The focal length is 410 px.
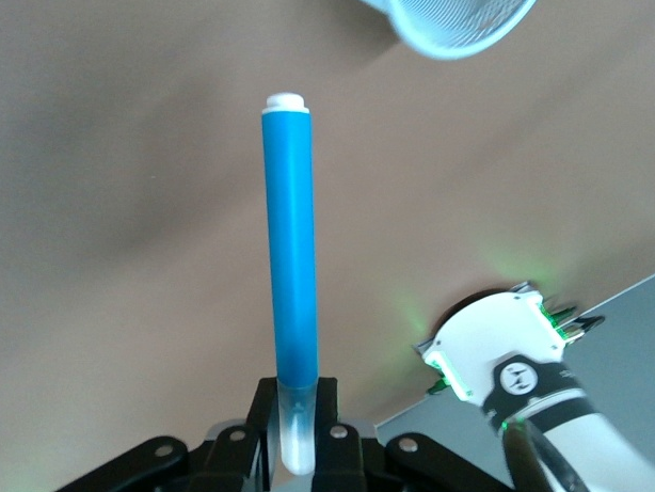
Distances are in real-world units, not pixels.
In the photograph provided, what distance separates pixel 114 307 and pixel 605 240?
0.610m

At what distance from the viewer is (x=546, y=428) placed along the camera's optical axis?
0.448 metres

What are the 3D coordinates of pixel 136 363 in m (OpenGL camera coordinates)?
(-0.207, -0.127, -0.442)

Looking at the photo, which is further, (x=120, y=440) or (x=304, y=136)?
(x=120, y=440)

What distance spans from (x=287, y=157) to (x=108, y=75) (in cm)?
19.9

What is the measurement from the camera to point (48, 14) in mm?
228

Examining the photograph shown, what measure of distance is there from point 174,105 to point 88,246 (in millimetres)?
141

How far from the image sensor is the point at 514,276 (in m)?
0.555

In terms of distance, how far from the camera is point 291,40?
275 mm

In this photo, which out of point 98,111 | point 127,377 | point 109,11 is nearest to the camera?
point 109,11

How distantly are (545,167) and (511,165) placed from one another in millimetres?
46

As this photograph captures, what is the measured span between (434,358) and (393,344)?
0.217 feet

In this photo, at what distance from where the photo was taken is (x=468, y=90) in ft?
1.118

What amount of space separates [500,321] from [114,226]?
46.3 cm

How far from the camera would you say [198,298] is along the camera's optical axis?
406 mm

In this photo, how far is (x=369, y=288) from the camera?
47.7 cm

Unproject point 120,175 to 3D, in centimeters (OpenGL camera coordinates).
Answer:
(-15.2, 5.2, -30.0)

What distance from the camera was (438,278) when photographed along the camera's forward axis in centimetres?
50.5

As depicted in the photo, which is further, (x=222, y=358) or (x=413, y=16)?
(x=222, y=358)

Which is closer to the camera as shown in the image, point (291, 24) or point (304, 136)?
point (304, 136)

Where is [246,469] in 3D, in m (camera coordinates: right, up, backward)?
(-0.020, -0.055, -0.100)

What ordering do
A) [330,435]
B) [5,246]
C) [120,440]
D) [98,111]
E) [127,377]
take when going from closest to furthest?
[330,435]
[98,111]
[5,246]
[127,377]
[120,440]

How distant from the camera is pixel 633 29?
1.148 ft
